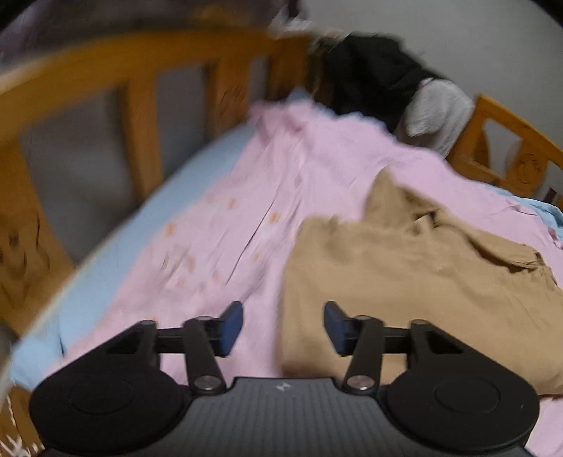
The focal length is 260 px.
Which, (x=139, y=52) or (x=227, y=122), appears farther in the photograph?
(x=227, y=122)

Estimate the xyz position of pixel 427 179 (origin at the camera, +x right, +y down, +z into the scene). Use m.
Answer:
(0.301, -0.134, 0.491)

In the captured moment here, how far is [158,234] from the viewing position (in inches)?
10.96

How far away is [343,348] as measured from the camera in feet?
0.332

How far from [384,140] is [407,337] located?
1.846ft

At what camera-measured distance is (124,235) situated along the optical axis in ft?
0.901

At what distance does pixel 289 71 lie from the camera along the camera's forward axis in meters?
0.603

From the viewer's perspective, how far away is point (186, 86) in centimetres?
33.5

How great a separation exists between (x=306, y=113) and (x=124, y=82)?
0.406 meters

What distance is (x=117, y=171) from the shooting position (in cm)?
29.0

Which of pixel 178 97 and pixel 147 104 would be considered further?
pixel 178 97

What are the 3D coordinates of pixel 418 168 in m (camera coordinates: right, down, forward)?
(0.294, -0.165, 0.514)

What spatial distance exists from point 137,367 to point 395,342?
0.090 m

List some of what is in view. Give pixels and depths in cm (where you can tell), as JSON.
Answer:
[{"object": "light blue mattress sheet", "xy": [116, 257], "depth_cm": 25.0}, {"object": "tan garment", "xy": [405, 267]}, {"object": "wooden bed rail", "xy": [141, 116], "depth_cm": 26.8}, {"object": "pink sheet", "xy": [218, 229], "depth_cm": 30.1}, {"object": "grey cloth", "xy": [436, 113], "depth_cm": 84.9}]

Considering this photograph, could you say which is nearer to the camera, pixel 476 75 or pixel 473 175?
pixel 473 175

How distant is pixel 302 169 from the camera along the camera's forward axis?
407 millimetres

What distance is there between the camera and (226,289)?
0.239m

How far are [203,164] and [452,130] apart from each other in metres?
1.046
